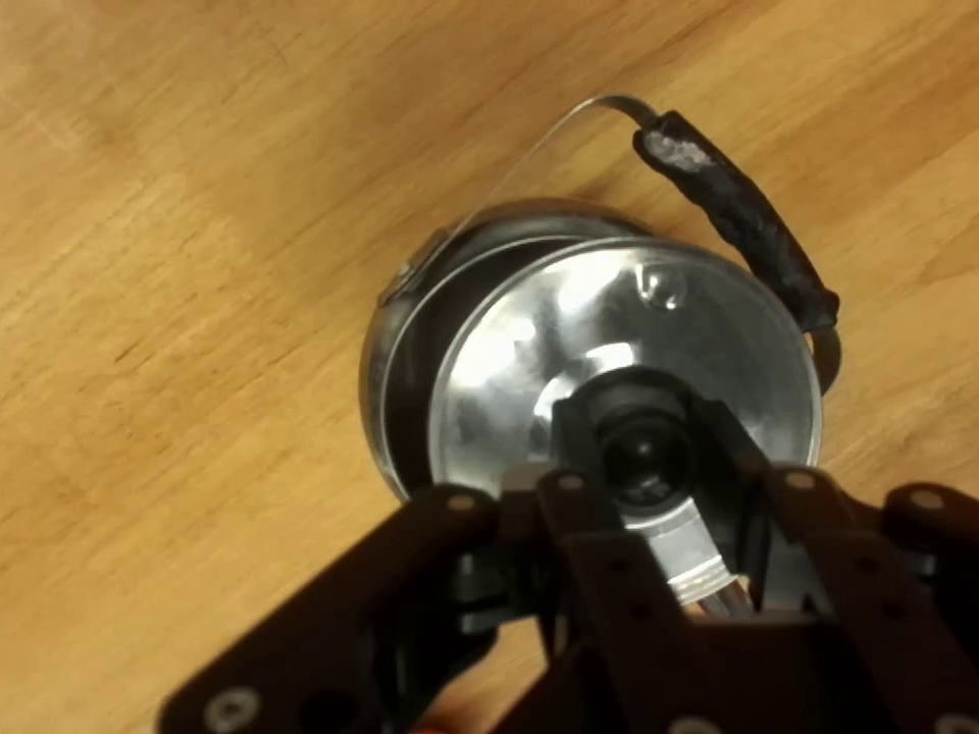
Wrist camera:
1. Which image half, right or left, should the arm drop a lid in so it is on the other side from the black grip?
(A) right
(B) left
(B) left
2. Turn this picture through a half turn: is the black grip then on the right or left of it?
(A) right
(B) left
(B) left
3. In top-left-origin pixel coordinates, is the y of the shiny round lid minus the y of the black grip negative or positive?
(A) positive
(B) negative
(A) positive
